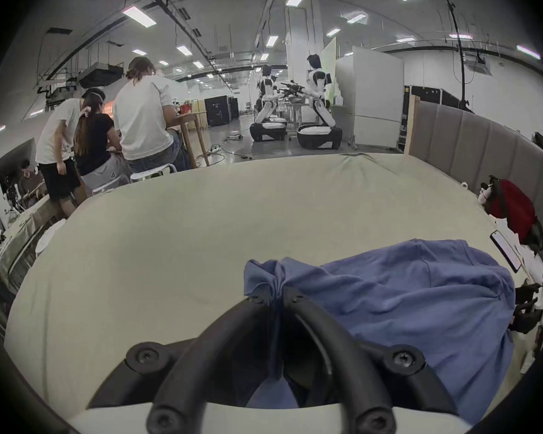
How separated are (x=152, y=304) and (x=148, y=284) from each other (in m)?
0.049

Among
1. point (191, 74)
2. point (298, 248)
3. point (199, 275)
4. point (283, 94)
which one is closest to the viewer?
point (199, 275)

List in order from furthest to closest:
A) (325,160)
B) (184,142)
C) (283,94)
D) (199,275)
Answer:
(283,94), (184,142), (325,160), (199,275)

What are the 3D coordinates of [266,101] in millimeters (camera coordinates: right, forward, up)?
(-99, 2859, 2179)

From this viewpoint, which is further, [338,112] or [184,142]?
[338,112]

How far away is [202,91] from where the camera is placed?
5546mm

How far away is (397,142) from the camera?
8.109 feet

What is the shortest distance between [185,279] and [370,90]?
322.6 centimetres

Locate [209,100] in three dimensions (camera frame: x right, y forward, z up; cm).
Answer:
(-250.0, 574.0, 462.9)

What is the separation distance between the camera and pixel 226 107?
19.675 feet

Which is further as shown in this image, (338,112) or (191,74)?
(191,74)

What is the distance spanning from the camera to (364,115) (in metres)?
2.280

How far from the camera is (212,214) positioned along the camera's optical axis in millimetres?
425

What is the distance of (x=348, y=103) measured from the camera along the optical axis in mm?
2416

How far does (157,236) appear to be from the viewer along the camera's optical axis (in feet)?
1.197

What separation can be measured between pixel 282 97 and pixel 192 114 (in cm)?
215.8

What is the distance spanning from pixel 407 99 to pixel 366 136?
6.718 ft

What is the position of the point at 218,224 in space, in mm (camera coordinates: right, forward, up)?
(-121, 391, -18)

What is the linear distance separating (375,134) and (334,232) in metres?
3.026

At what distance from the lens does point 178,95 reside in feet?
17.309

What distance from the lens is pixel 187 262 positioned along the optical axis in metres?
0.299

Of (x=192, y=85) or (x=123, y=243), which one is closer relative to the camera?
(x=123, y=243)

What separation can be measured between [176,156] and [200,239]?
41.83 inches
